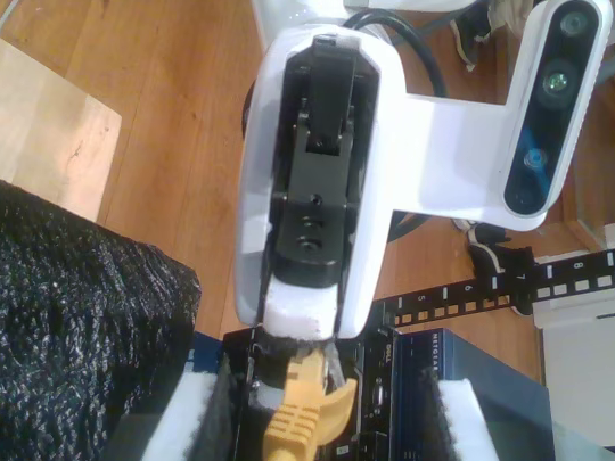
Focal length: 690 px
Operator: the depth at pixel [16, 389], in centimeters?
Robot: Approximately 49.8 centimeters
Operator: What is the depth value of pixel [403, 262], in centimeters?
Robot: Approximately 279.4 centimeters
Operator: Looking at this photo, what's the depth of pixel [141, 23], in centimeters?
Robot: Approximately 208.4 centimeters
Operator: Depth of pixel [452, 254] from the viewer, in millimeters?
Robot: Approximately 3143 millimeters
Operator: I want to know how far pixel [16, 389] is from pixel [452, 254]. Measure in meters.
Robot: Approximately 2.784 meters
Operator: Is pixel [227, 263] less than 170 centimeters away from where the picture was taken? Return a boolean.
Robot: False
